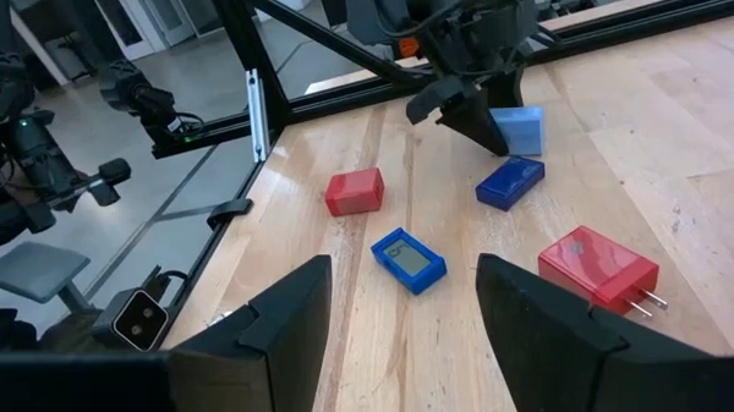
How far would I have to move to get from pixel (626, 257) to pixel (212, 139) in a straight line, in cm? 66.7
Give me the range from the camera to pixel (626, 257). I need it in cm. 25.3
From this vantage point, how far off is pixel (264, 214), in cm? 48.4
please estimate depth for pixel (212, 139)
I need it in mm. 721
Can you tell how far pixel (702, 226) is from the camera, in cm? 28.6
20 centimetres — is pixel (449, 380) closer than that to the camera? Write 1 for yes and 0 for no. 0
